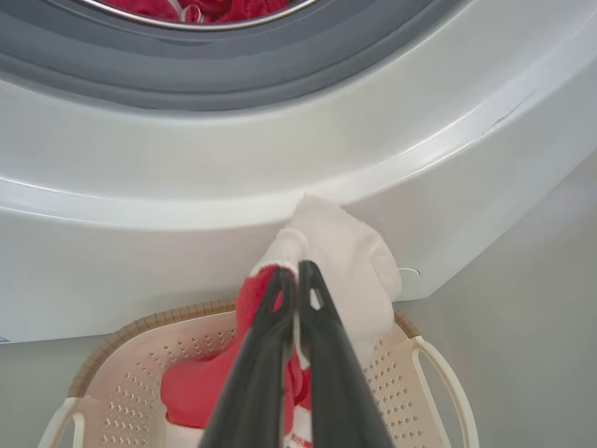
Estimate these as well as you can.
- nearer of the point at (482, 30) and the point at (55, 357): The point at (482, 30)
- depth to the point at (18, 178): 17.7 centimeters
- the point at (208, 162) observed depth: 19.8 centimeters
- the point at (61, 52) distance from viewpoint: 17.2 centimeters
- the point at (527, 138) depth: 19.8 centimeters
- Euclidean distance the point at (61, 52) to the point at (527, 138): 29.9 centimeters
- Euclidean distance the point at (18, 178) to the point at (482, 30): 27.5 centimeters
